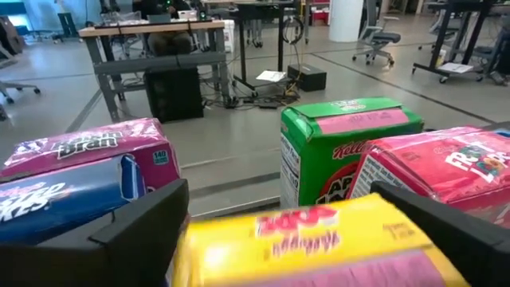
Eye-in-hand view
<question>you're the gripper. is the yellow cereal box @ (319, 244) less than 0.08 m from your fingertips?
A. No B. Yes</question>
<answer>B.</answer>
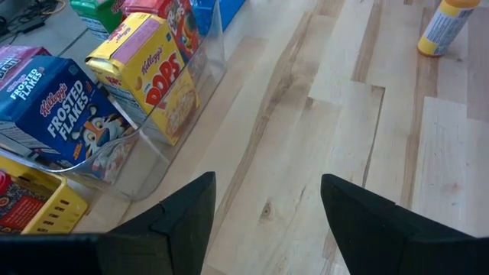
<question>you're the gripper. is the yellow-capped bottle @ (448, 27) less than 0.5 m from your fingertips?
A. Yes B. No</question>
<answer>A.</answer>
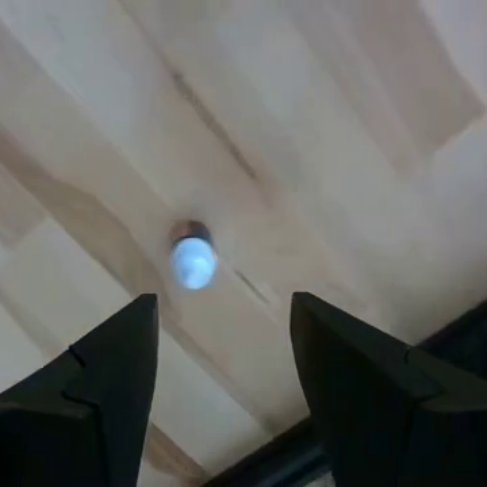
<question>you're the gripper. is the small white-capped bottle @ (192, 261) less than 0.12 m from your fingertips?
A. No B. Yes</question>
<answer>B.</answer>
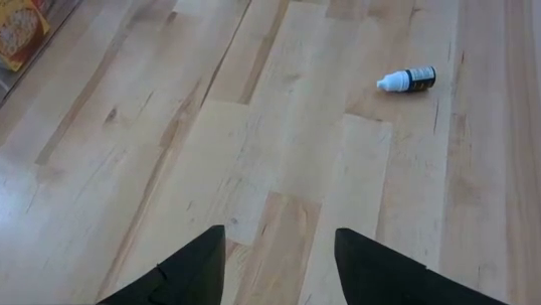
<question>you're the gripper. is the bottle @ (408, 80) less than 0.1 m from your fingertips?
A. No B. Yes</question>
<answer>A.</answer>
